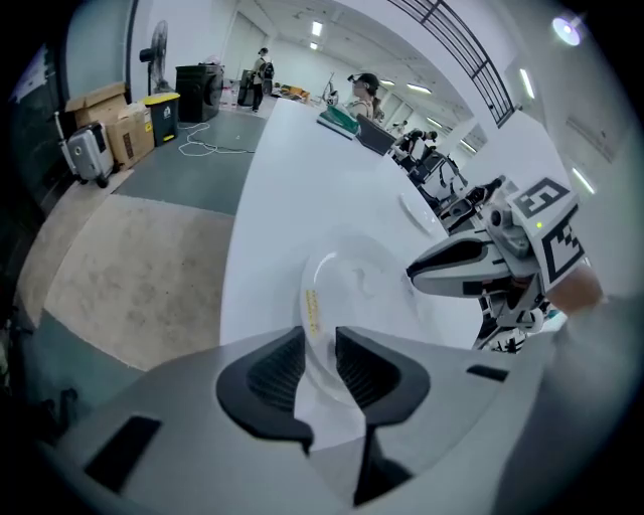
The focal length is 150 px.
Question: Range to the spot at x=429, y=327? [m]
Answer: About 0.20 m.

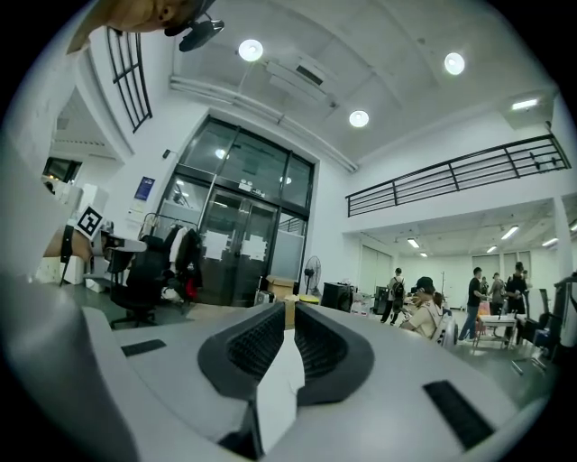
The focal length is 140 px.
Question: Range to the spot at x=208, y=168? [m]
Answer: About 2.71 m.

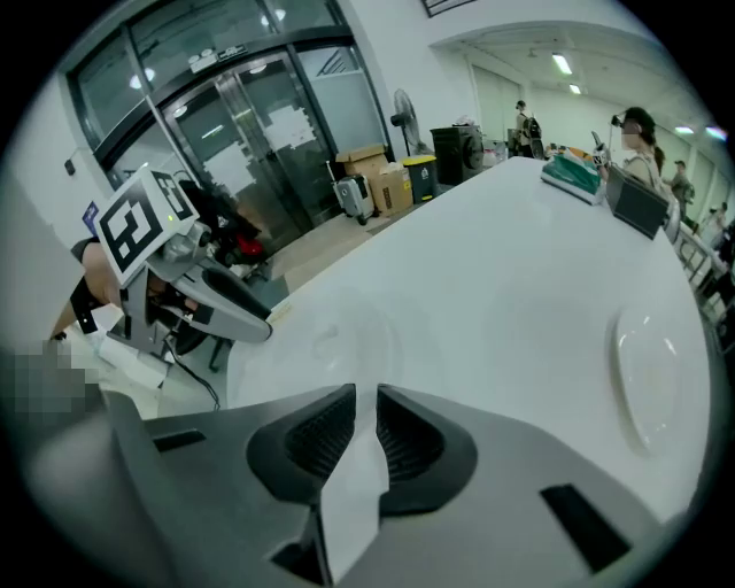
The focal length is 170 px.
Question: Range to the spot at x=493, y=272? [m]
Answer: About 0.18 m.

